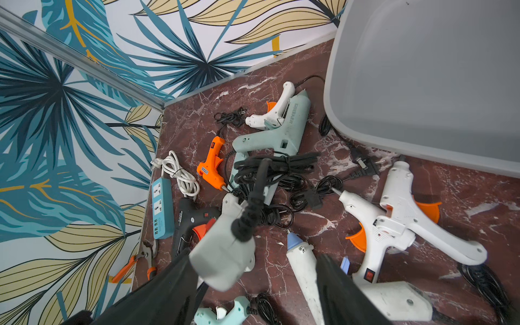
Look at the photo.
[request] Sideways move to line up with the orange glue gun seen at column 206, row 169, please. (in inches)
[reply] Estimate: 5.1 inches left.
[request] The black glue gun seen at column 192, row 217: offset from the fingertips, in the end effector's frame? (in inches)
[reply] Shift 6.1 inches left, 8.8 inches down and 10.7 inches forward.
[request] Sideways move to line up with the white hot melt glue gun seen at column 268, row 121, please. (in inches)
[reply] Estimate: 1.0 inches right.
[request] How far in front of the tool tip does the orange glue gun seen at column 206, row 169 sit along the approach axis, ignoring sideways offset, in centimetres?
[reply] 34.8 centimetres from the fingertips.
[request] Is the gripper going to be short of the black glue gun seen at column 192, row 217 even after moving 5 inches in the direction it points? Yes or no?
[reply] Yes
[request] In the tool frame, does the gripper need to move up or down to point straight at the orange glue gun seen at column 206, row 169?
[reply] Move down.
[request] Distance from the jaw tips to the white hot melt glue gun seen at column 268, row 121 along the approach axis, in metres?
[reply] 0.337 metres from the fingertips.
